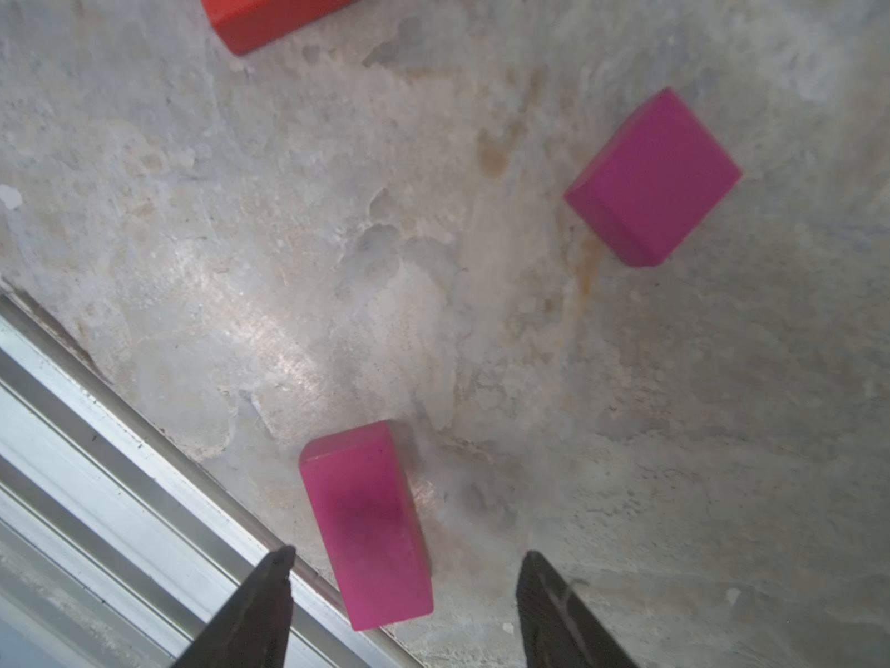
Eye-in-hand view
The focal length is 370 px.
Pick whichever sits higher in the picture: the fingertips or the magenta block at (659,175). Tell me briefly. In the picture, the magenta block at (659,175) appears higher than the fingertips.
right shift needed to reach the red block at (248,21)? No
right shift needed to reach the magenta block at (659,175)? Yes
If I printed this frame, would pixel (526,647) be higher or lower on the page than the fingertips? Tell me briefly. Pixel (526,647) is lower in the frame.
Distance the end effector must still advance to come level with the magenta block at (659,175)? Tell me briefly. Around 1.8 inches to go.
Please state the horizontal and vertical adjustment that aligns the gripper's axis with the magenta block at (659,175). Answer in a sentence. Move 2.7 inches to the right and 3.2 inches up.
